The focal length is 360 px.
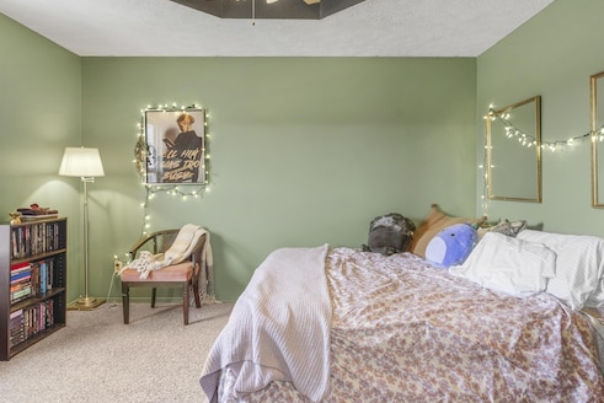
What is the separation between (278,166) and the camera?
3.81 m

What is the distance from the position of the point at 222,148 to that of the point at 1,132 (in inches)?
71.9

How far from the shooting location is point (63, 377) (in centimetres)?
240

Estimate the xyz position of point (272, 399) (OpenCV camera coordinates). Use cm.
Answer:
(-14, 95, 181)

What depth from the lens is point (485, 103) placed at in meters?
3.64

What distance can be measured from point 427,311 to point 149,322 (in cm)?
248

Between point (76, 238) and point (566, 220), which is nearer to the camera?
point (566, 220)

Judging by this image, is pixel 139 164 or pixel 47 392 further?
pixel 139 164

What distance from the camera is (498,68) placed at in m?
3.38

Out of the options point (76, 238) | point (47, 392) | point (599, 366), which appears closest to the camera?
point (599, 366)

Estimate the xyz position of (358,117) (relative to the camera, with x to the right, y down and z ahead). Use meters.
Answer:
(0.59, -0.89, 3.78)

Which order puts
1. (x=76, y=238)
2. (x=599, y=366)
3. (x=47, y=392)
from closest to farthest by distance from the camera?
1. (x=599, y=366)
2. (x=47, y=392)
3. (x=76, y=238)

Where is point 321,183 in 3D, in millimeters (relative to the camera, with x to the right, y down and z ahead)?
(205, -197, 3832)

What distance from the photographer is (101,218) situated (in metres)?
3.83

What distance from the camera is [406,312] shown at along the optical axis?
1.93 m

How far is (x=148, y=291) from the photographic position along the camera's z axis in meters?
3.83

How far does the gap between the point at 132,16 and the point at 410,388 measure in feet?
10.3

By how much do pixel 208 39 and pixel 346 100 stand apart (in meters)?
1.49

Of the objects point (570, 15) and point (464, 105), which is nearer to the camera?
point (570, 15)

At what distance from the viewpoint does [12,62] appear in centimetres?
288

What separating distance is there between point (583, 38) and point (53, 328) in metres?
4.55

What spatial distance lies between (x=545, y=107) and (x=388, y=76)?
1.50m

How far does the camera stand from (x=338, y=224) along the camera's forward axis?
12.7 ft
